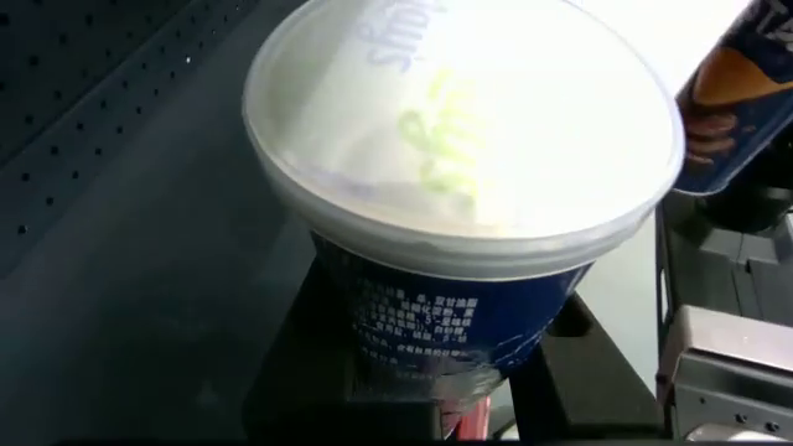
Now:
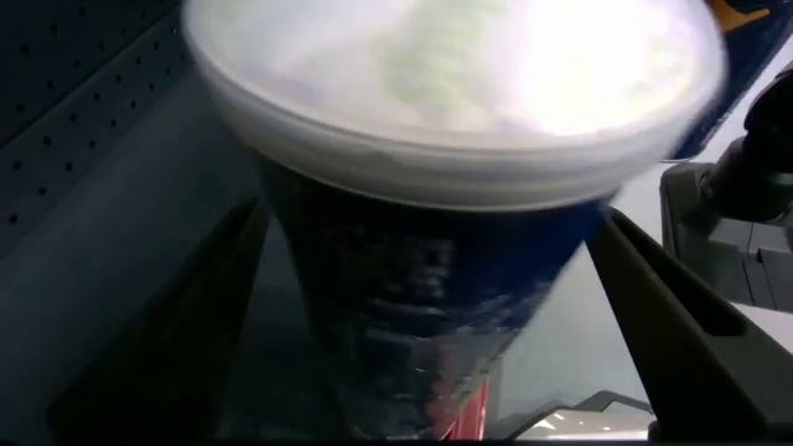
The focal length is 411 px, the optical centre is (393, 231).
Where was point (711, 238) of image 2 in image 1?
[703, 248]
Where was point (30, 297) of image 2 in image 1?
[41, 310]
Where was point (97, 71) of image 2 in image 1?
[103, 78]
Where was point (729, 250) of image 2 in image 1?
[719, 260]
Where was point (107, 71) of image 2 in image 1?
[113, 78]
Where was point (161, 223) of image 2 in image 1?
[170, 235]
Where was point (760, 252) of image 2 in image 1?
[748, 262]
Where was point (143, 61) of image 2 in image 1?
[148, 66]
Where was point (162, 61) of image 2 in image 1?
[167, 65]
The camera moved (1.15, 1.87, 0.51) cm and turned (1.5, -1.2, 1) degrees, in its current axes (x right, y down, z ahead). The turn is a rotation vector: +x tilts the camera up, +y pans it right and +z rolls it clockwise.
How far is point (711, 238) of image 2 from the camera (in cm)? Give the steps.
Same point in image 1: (703, 248)
Lens distortion: small
With the camera's turn undone = (703, 248) rotated by (-1.5, 1.2, -1) degrees = (717, 254)
Parallax in y = 254 − 238 = 16 px
Pixels from centre = 254 − 231 = 23 px
Depth = (focal length × move down − pixels from centre × move ahead) / parallax = (411 × 1.87 − 23 × 0.51) / 16 = (768.57 − 11.73) / 16 = 756.84 / 16 = 47.3 cm
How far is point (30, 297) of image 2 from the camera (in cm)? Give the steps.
Same point in image 1: (41, 310)
Lens distortion: small
With the camera's turn undone = (41, 310) rotated by (-1.5, 1.2, -1) degrees = (55, 326)
Parallax in y = 326 − 297 = 29 px
Pixels from centre = 326 − 231 = 95 px
Depth = (focal length × move down − pixels from centre × move ahead) / parallax = (411 × 1.87 − 95 × 0.51) / 29 = (768.57 − 48.45) / 29 = 720.12 / 29 = 24.8 cm
